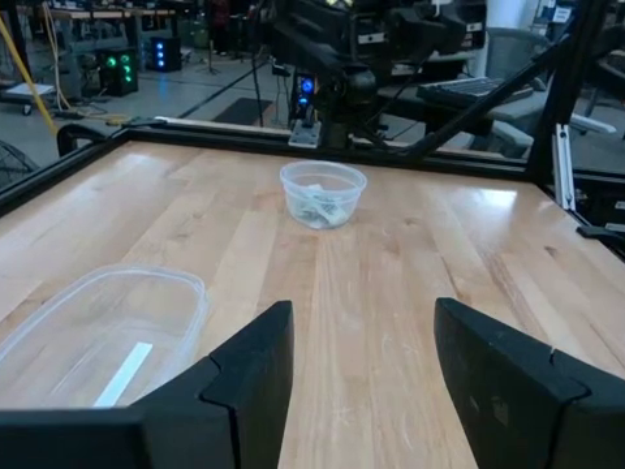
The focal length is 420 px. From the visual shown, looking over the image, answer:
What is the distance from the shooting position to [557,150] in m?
0.68

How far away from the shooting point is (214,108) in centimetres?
344.0

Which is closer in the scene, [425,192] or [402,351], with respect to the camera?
[402,351]

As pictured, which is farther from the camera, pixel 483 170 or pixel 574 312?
pixel 483 170

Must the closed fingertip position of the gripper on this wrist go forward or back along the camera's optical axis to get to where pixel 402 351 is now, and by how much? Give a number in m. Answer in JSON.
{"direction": "forward", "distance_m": 0.227}

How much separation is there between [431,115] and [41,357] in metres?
0.93

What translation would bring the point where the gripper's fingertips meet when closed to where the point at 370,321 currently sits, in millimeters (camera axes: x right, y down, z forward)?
(38, 55, 257)

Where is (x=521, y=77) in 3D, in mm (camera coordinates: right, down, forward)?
(344, -258, 681)

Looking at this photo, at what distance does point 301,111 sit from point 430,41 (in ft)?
1.01

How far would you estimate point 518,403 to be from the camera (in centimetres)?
6.7

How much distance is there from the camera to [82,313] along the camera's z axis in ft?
1.13

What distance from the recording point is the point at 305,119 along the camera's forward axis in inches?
30.74

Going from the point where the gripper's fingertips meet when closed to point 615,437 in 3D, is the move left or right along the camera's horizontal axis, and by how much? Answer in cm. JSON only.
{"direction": "right", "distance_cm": 2.3}

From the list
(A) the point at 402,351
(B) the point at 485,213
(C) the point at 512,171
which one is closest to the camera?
(A) the point at 402,351

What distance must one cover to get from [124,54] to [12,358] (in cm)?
417.0

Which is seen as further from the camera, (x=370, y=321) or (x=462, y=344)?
(x=370, y=321)

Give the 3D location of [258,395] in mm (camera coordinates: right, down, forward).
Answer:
(-9, 27, 70)

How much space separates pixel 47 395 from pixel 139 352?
0.201ft

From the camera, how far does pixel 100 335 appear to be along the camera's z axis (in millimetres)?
324

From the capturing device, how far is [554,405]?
2.29 inches

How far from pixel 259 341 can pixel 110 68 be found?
4.37 metres

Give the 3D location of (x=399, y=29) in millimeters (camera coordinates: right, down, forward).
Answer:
(105, -248, 507)

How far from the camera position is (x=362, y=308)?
383 millimetres

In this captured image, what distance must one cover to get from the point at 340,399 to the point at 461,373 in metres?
0.22

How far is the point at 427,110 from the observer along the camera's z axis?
997 millimetres

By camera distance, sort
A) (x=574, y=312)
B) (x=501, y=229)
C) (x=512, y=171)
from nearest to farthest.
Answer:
(x=574, y=312) → (x=501, y=229) → (x=512, y=171)

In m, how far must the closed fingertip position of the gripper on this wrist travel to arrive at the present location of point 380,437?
0.19
